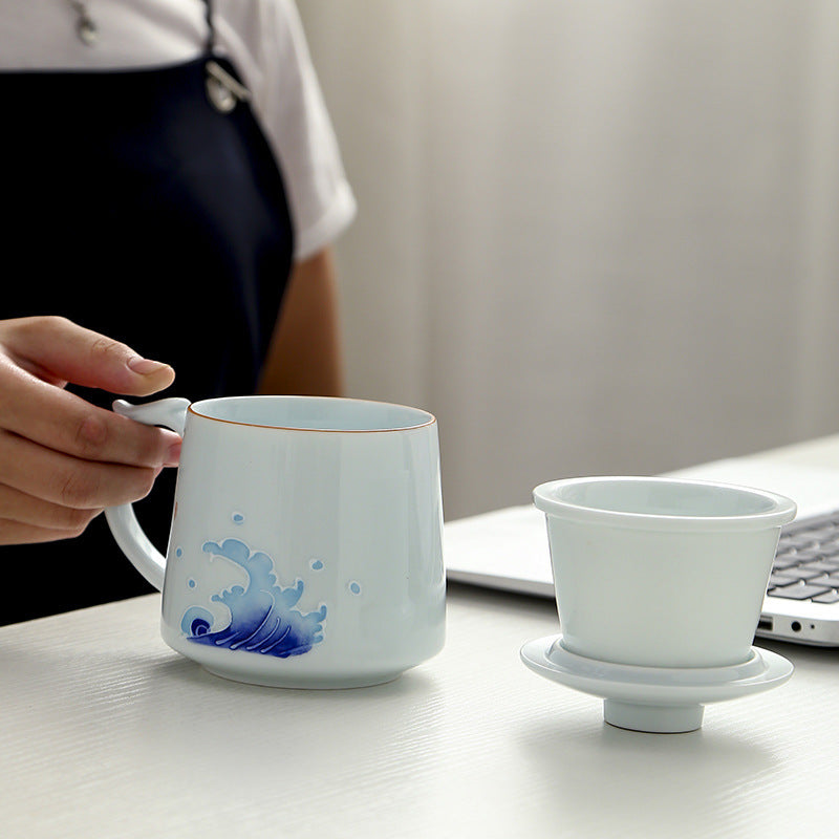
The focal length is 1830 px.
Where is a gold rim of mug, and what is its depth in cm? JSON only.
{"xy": [315, 399], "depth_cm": 69.2}
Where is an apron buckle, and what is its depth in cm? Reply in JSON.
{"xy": [223, 88], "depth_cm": 117.1}
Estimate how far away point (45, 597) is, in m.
1.084
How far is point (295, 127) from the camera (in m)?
1.298
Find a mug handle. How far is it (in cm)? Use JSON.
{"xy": [126, 513], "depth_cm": 69.0}
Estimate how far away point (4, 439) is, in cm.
69.5
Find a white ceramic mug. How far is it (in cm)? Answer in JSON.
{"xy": [298, 538], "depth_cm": 61.8}
